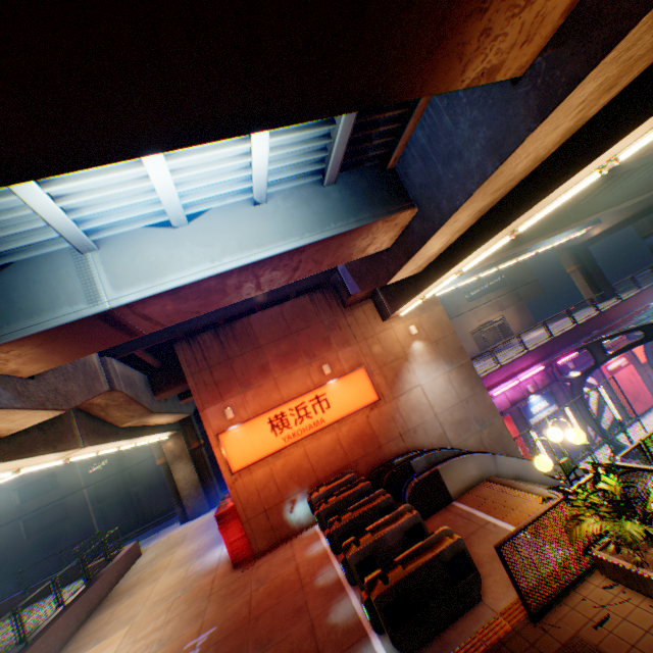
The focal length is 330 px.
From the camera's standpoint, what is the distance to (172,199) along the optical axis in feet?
19.7

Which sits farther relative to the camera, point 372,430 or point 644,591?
point 372,430

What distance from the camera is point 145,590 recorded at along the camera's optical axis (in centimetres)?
1408

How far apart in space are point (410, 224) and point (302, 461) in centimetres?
996

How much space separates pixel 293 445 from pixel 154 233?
9775 mm

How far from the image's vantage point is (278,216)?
7367 millimetres

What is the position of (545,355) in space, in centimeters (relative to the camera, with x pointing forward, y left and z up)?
(2194, -1470, -195)

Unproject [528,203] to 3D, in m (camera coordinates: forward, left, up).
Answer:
(7.05, -4.35, 2.66)

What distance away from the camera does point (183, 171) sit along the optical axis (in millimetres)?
5930

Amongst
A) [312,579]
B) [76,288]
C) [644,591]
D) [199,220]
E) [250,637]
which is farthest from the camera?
[312,579]

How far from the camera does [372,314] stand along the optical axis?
15.6 meters

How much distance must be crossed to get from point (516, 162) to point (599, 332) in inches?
926

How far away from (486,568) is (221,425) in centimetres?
989

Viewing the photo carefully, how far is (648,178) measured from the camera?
90.6 ft

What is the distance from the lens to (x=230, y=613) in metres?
9.24

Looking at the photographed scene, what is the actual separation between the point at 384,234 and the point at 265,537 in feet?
38.4

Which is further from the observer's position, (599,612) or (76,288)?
(76,288)

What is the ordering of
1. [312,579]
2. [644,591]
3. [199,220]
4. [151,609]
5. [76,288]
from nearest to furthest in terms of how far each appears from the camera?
[644,591] < [76,288] < [199,220] < [312,579] < [151,609]

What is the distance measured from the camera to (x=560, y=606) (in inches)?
202

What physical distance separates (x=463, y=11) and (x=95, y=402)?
1449 centimetres

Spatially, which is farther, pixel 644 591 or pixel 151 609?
pixel 151 609

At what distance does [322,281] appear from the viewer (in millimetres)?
15633

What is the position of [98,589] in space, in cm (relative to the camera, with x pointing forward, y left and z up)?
(1524, 1065, -1227)
